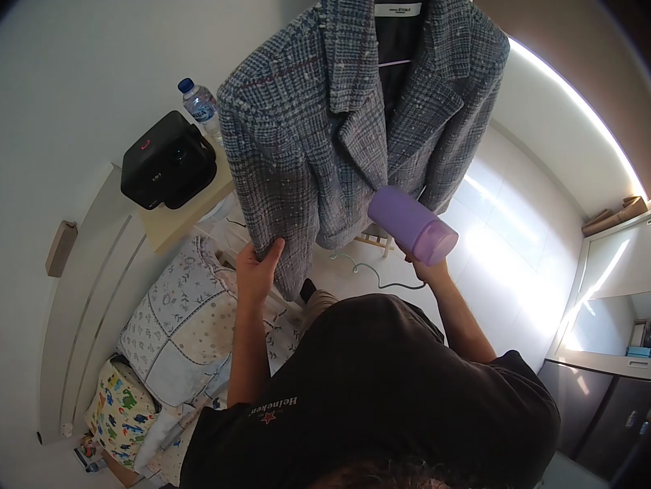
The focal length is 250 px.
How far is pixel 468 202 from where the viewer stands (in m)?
1.470

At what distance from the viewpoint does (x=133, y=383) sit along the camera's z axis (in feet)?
2.235

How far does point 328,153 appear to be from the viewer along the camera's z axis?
303mm

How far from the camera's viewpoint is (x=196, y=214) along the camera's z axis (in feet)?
1.853

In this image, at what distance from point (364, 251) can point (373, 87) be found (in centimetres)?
134.2

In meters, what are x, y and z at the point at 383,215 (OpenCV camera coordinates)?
(0.106, -0.053, 0.450)

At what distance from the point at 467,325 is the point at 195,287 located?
2.597 feet

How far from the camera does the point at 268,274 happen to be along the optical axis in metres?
0.416

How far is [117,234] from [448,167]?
91.8cm

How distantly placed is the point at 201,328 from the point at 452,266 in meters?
1.365

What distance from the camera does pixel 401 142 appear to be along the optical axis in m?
0.368

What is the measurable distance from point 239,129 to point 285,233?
223 mm

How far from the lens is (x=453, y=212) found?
1.416 meters

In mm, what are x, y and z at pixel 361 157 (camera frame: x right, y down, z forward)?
(52, -123, 340)

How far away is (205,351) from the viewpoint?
72.1 cm

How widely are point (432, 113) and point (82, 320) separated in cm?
114.4

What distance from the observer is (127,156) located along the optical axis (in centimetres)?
42.2

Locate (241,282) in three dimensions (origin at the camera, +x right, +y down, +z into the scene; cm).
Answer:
(-14.4, 6.5, 41.2)
